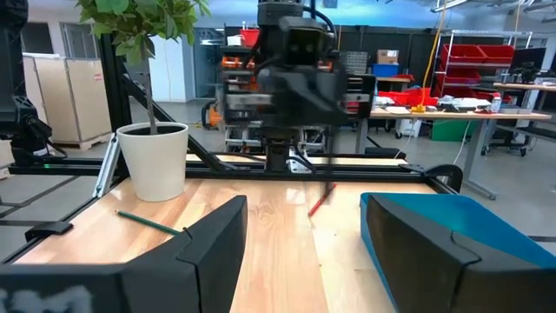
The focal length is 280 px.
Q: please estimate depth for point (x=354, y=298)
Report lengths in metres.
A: 0.33
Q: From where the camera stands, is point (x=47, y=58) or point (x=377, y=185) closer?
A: point (x=377, y=185)
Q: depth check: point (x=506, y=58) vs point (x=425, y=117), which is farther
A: point (x=506, y=58)
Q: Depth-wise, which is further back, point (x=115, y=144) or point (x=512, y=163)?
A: point (x=512, y=163)
